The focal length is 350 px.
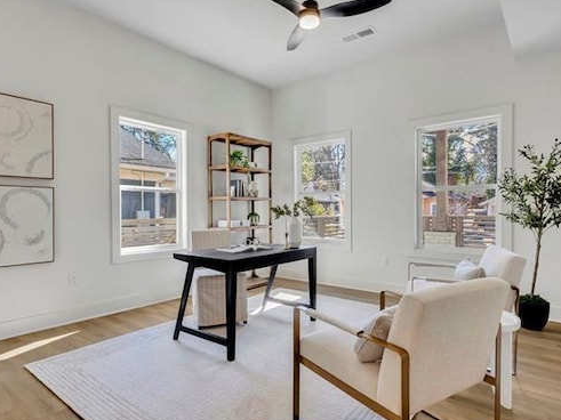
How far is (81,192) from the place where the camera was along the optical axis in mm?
3497

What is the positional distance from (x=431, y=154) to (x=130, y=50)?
374 centimetres

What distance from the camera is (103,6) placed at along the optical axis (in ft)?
11.2

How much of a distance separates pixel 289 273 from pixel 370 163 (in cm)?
210

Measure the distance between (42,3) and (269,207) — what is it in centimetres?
373

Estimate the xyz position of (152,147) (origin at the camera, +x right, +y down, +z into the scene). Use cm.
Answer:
(-158, -77, 429)

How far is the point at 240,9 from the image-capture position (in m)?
3.45

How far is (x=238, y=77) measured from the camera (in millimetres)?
5257

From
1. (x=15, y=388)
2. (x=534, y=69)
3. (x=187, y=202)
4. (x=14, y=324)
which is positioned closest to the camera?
(x=15, y=388)

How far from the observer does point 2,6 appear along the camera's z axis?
296cm

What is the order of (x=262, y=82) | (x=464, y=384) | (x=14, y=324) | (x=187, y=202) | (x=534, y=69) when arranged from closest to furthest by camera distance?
(x=464, y=384)
(x=14, y=324)
(x=534, y=69)
(x=187, y=202)
(x=262, y=82)

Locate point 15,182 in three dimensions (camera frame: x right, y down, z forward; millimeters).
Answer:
(-2335, -246, 3011)

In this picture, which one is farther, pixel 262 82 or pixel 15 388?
pixel 262 82

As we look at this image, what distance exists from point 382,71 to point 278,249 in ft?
9.53

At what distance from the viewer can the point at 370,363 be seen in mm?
1540

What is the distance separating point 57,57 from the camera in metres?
3.32

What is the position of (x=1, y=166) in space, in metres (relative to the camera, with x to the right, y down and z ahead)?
(-2.36, -0.37, 2.89)

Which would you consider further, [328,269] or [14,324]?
[328,269]

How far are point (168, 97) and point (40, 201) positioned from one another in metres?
1.95

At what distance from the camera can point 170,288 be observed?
4305mm

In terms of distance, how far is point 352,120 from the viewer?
193 inches

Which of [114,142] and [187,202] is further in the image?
[187,202]

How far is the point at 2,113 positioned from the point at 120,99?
1165 mm
